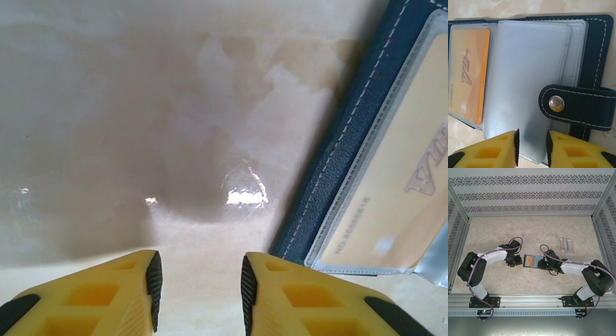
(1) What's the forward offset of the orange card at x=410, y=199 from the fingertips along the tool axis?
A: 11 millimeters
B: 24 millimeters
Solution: B
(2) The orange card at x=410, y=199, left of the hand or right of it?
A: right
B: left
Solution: A
